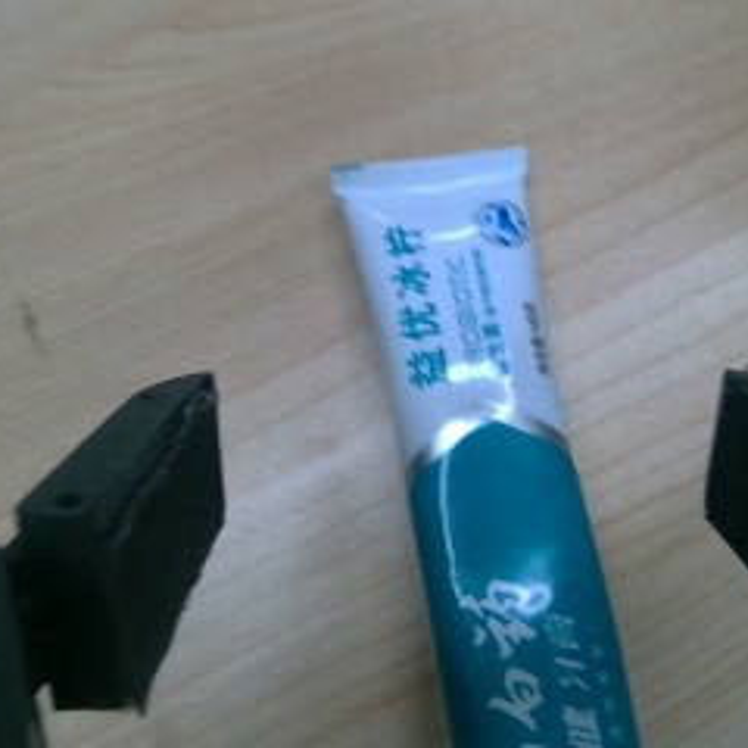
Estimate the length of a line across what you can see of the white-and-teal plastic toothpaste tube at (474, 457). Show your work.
Real size ≈ 3.1 cm
Edge pixels: (410, 470), (566, 440)
Size in pixels = √((566 - 410)² + (470 - 440)²) = 159 px
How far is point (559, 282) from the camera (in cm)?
15.6
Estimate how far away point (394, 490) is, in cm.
14.7
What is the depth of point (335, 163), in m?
0.17
